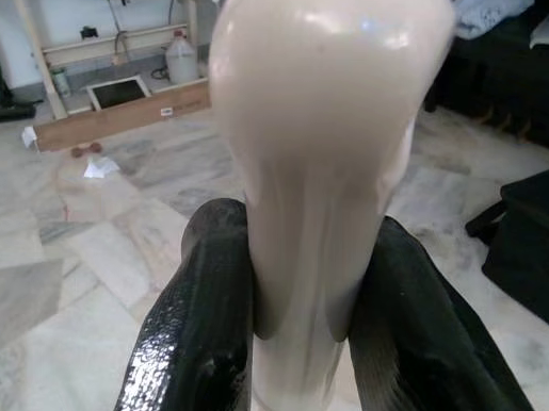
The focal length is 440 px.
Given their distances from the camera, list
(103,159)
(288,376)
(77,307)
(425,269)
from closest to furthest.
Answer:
1. (425,269)
2. (288,376)
3. (77,307)
4. (103,159)

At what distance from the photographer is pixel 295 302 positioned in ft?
0.244

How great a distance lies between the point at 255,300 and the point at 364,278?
20mm

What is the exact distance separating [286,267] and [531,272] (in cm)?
100.2

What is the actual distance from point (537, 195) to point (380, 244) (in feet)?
3.177

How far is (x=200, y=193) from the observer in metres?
1.332

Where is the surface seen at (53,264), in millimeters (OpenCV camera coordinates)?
(-568, 152, 1107)

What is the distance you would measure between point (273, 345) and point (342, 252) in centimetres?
3.0

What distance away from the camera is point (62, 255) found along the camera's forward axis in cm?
113.4

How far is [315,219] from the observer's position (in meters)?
0.063

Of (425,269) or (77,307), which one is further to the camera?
(77,307)

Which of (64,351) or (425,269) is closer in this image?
(425,269)

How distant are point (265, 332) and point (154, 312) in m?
0.026

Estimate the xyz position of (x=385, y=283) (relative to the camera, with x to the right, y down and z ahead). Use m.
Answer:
(0.018, 0.013, 0.070)

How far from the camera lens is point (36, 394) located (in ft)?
2.764

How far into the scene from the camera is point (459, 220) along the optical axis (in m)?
1.185

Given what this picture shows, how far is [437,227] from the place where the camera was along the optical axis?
1168mm

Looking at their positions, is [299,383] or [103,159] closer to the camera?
[299,383]

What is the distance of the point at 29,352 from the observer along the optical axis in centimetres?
90.9

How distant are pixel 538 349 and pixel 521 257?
0.185 m

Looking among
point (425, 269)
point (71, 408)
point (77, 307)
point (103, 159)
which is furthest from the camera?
point (103, 159)

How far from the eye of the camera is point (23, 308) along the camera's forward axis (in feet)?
3.282

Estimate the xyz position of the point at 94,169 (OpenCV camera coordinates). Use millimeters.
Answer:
(-597, -118, 1423)
